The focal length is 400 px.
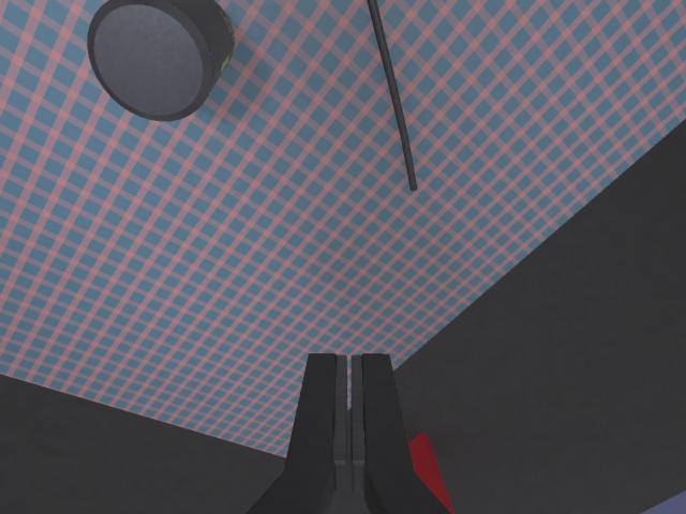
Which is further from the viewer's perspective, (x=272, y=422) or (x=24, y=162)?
(x=272, y=422)

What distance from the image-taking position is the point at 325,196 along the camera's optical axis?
37.4 cm

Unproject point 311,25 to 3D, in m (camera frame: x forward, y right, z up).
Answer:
(0.295, -0.023, 0.172)

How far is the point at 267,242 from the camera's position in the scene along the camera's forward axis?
1.287ft

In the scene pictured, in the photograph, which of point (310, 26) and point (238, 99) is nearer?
point (310, 26)

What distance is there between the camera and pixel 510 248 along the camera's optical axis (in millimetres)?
441

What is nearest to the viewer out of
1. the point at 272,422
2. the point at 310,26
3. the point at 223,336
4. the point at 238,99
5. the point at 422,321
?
the point at 310,26

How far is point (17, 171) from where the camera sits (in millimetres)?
322

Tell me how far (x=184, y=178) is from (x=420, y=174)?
0.213 metres

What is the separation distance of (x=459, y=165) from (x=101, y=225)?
33.3 cm

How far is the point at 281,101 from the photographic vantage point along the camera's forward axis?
0.321 meters

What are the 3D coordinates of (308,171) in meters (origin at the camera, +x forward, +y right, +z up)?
(0.358, -0.031, 0.077)

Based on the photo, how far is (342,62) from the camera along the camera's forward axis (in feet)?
1.023

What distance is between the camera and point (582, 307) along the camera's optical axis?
5.913 feet

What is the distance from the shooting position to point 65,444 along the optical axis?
181.7cm

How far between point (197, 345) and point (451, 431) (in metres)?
2.114

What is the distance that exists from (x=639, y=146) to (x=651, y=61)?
0.080 meters
